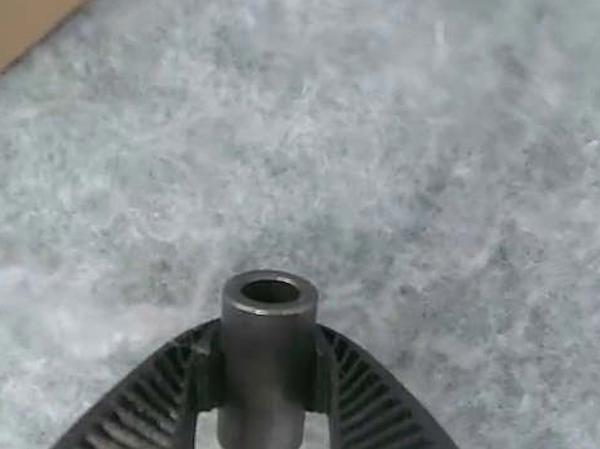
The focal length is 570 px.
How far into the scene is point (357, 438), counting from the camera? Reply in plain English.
That's 93 mm.

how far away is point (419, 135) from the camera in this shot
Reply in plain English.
I'd say 148 mm.

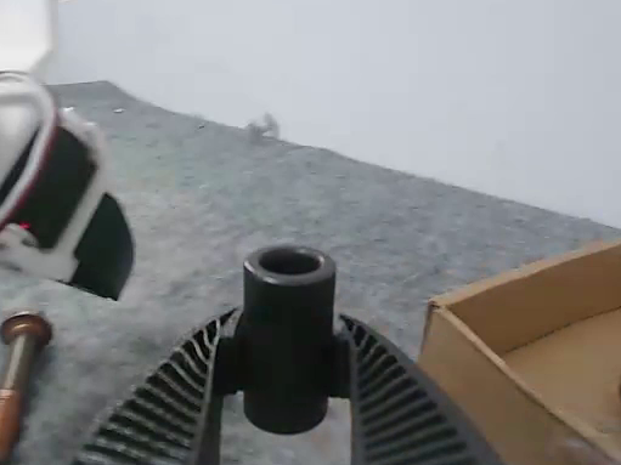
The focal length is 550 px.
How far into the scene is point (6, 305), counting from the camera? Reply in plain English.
That's 258 mm.

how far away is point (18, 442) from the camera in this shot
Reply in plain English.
I'd say 190 mm.

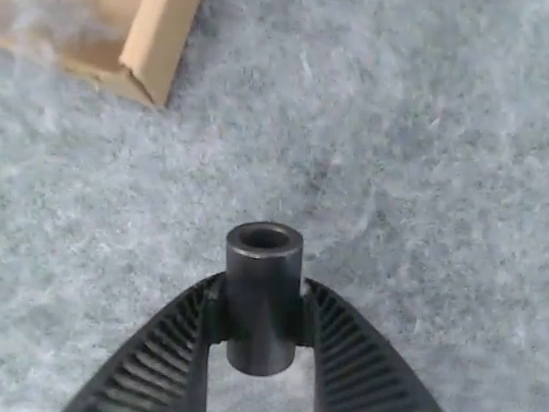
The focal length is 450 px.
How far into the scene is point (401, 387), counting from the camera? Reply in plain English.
That's 86 mm.

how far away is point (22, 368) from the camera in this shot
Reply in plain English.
I'd say 147 mm.

